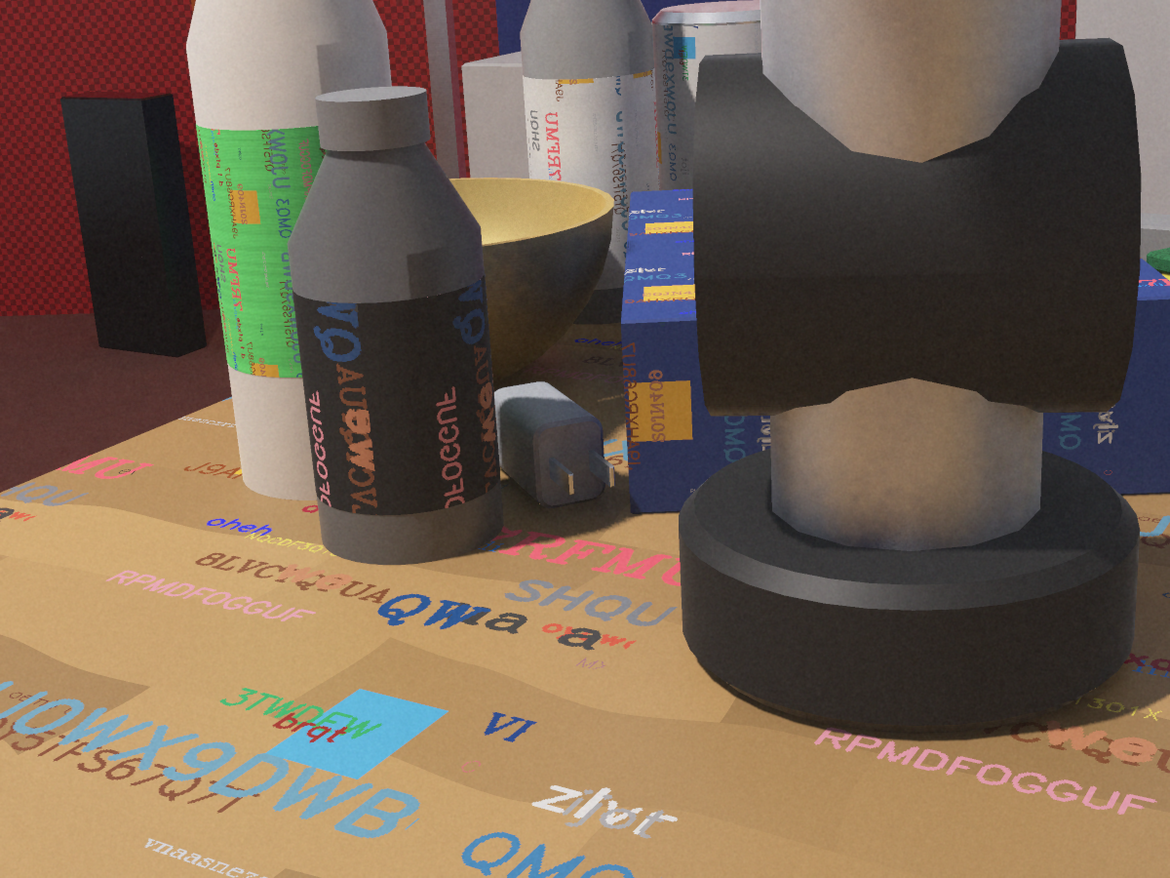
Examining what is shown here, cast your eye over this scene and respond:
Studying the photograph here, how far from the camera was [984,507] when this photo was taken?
364 mm

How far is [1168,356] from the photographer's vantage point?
1.534 feet

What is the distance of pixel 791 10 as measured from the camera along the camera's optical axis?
33.6 cm

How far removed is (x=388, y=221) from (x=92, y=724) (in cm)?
14.8

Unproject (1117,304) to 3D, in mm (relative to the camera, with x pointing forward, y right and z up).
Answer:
(333, 107, 27)

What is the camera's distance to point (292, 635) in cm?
42.4

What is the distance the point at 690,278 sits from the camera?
1.688 feet

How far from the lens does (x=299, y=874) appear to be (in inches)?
12.63

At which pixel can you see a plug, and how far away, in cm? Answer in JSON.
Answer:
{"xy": [551, 445], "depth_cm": 49.1}

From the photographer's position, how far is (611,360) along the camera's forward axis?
64.6cm

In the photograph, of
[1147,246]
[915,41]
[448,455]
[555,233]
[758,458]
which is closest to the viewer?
[915,41]

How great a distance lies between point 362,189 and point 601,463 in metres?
0.109

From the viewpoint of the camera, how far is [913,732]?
14.10 inches

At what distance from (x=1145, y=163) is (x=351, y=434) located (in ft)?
6.403

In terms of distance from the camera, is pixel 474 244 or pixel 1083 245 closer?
pixel 1083 245

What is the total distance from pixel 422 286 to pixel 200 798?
153 mm

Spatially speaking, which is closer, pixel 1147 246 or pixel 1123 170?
pixel 1123 170

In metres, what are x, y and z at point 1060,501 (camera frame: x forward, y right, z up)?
(0.387, 0.111, -0.015)
